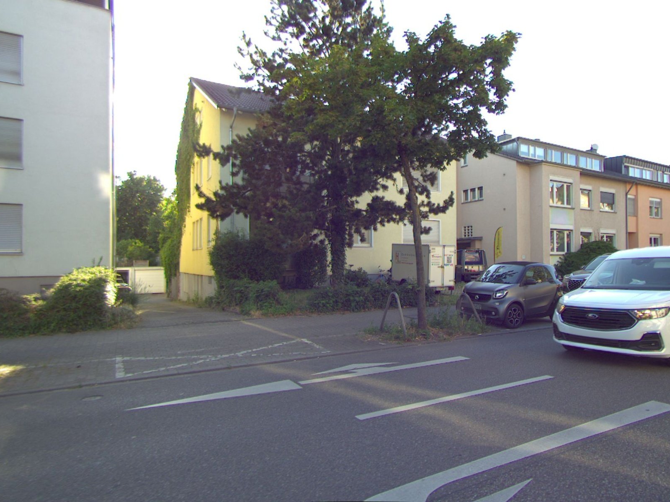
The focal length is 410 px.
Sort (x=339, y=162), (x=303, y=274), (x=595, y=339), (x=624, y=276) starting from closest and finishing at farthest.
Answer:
(x=595, y=339) < (x=624, y=276) < (x=339, y=162) < (x=303, y=274)

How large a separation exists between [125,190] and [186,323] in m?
61.9

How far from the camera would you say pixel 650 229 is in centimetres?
3444

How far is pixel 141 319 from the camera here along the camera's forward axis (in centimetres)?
1031

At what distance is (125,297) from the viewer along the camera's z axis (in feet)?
38.4

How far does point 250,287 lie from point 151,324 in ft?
10.8

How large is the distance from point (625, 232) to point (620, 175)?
5449mm

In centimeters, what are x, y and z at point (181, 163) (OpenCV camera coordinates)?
(-947, -518, 2620)

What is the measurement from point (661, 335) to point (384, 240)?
16269mm

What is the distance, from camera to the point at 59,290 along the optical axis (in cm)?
942

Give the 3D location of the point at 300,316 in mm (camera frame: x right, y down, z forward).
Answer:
(-890, 1645, 10918)

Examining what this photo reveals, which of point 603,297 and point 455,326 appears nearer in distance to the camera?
point 603,297

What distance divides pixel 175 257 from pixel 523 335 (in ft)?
86.6

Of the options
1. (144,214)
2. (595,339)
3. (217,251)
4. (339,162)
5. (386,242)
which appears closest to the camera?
(595,339)

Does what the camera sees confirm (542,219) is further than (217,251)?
Yes

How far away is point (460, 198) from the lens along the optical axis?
101ft

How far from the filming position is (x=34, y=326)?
893 centimetres

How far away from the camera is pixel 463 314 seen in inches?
400

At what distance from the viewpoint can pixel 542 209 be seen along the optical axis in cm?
2610

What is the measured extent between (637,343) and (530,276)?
4198mm

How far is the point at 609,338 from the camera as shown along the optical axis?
6123 mm

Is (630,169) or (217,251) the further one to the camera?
(630,169)

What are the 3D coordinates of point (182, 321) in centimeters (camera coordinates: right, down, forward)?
(-355, 160, 989)
